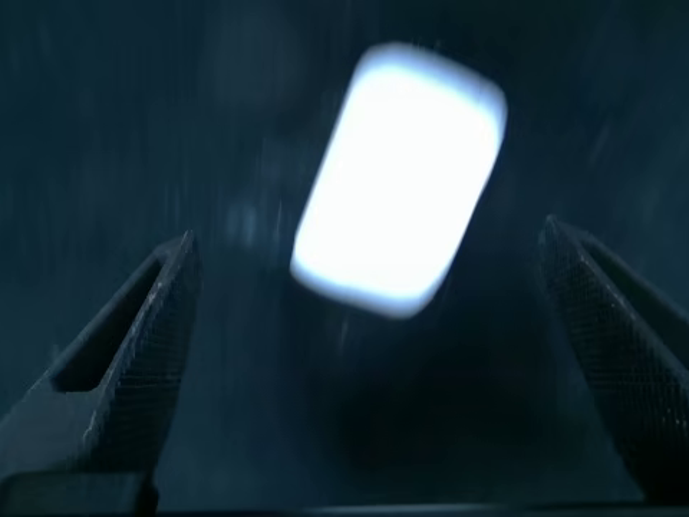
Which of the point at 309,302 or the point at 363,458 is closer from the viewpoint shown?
the point at 309,302

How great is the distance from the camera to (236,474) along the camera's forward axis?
0.733 feet

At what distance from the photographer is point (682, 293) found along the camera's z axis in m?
0.21

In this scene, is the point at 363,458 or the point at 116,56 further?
the point at 363,458

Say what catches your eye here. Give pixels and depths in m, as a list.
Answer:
- white soap block (401, 181): 0.176 m

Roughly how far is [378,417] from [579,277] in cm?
14.3

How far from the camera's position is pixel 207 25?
175 mm

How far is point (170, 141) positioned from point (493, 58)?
0.436ft

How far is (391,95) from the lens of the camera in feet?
0.55

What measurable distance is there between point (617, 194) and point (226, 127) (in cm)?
16.7

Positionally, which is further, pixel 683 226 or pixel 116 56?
pixel 683 226

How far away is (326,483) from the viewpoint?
8.96 inches

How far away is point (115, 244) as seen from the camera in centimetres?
19.2

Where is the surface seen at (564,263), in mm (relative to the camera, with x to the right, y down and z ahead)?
(50, 1, 106)

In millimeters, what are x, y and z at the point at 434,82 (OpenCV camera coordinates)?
(33, -64, 170)

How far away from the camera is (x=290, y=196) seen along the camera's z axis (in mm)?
192

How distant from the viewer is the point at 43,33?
0.17m

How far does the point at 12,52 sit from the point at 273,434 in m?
0.19
